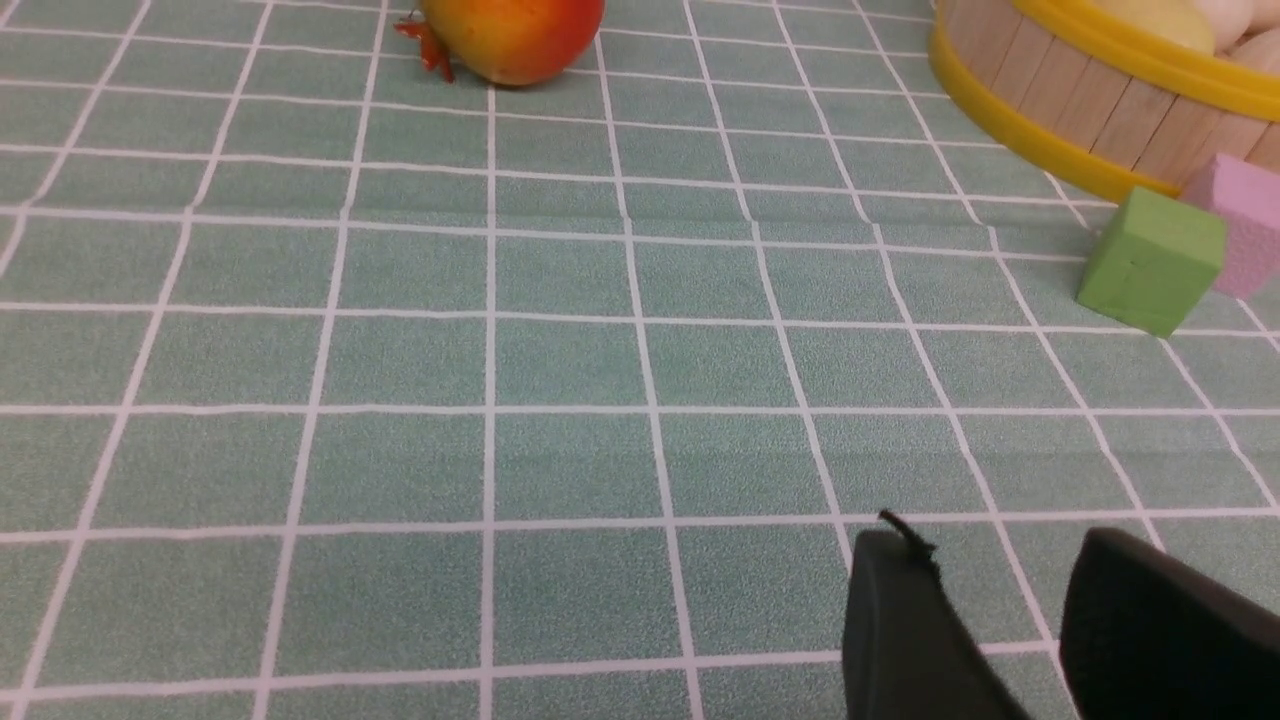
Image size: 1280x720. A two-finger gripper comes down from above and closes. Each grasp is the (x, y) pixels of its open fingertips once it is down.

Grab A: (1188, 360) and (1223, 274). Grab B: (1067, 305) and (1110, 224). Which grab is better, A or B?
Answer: B

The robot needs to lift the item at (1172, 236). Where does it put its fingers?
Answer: [[1056, 251], [1212, 312]]

